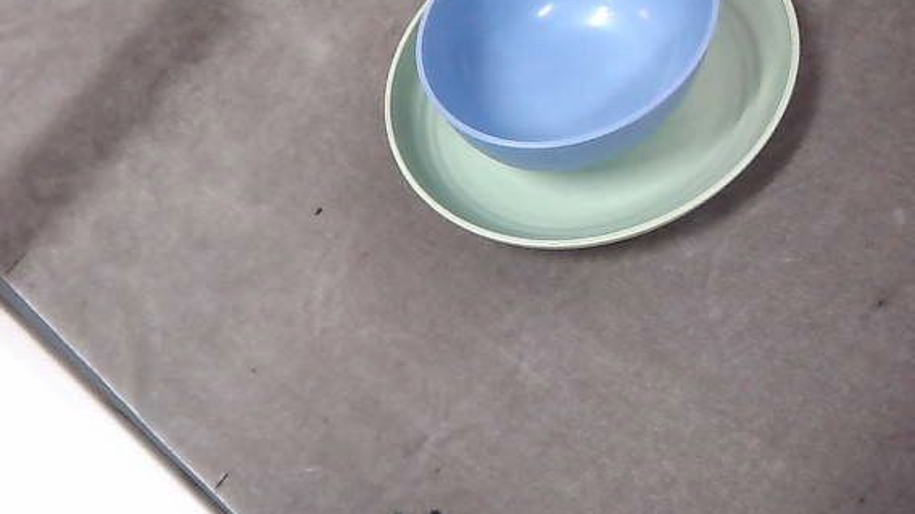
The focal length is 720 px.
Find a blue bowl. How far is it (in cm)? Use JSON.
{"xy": [554, 74], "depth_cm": 38.7}
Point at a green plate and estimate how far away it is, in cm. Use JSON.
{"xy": [616, 200], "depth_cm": 35.3}
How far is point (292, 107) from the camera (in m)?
0.441
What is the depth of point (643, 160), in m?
0.360
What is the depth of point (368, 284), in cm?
38.5
